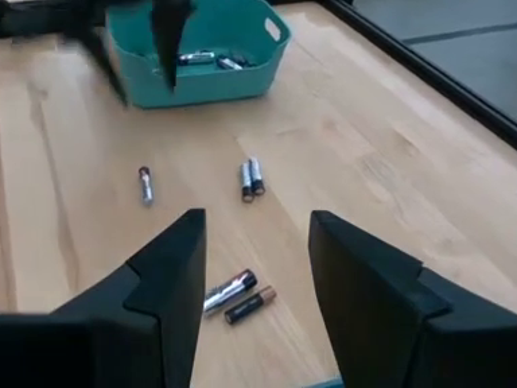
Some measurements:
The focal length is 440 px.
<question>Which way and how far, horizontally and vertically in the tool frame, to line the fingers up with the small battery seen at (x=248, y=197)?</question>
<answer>1.5 cm right, 13.0 cm down</answer>
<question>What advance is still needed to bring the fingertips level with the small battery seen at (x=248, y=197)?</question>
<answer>26.9 cm</answer>
